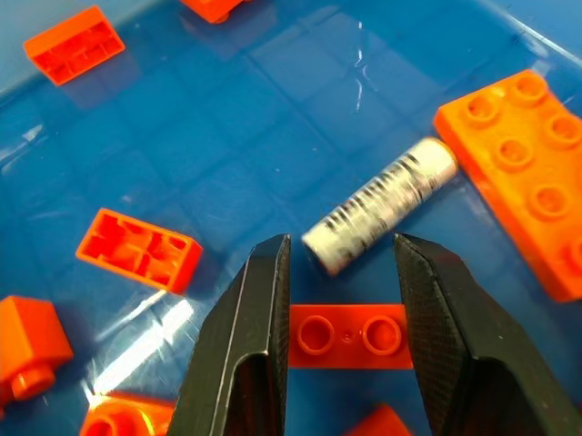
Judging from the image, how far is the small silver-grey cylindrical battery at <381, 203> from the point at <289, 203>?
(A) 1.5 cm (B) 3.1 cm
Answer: (B) 3.1 cm
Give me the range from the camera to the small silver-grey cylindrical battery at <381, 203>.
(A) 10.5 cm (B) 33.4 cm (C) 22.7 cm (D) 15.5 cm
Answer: (A) 10.5 cm
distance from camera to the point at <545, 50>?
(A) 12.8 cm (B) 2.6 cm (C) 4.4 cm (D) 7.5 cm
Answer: (A) 12.8 cm
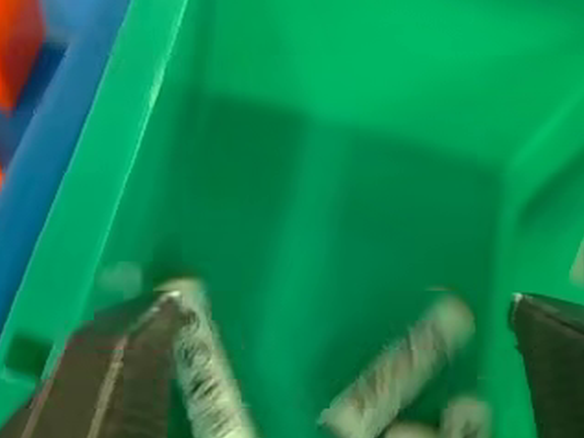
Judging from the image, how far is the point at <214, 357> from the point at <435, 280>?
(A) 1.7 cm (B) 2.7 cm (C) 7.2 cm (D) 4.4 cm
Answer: (C) 7.2 cm
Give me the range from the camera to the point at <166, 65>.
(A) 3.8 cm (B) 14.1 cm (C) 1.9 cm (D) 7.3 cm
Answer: (B) 14.1 cm
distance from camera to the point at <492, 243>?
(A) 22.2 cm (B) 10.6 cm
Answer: (A) 22.2 cm
